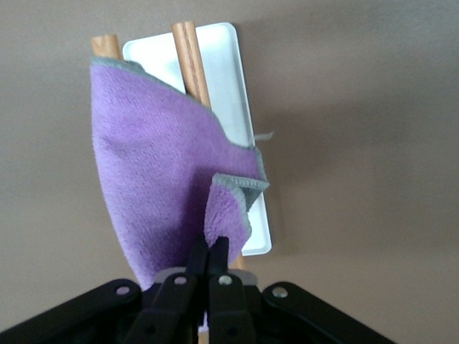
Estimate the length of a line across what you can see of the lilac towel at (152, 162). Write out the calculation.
True size ≈ 7.4 cm
Endpoints: (100, 179), (226, 138)
Size in pixels = √((226 − 100)² + (179 − 138)²) = 133 px
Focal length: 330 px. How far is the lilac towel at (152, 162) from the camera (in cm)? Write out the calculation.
Depth = focal length × true size / size in pixels = 330 × 7.4 / 133 = 18.4 cm
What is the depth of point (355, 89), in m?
0.306
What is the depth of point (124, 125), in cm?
17.2
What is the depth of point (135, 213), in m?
0.169
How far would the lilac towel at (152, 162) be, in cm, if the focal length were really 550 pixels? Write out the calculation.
Depth = focal length × true size / size in pixels = 550 × 7.4 / 133 = 30.6 cm
